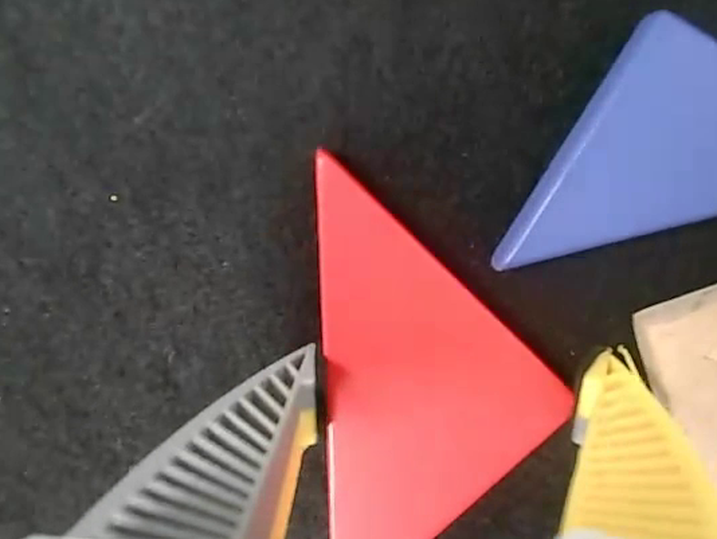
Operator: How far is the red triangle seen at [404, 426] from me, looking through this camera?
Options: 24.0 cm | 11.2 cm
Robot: 11.2 cm
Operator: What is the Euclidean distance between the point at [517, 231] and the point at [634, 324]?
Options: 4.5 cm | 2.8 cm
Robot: 2.8 cm
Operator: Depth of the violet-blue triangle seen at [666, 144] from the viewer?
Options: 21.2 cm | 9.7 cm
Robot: 9.7 cm
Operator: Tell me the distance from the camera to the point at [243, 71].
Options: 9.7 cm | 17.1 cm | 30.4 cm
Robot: 9.7 cm
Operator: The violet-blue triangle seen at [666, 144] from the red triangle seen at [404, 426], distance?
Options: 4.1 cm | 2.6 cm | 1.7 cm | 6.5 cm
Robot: 6.5 cm
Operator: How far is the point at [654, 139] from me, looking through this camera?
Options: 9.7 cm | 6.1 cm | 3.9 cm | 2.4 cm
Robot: 9.7 cm
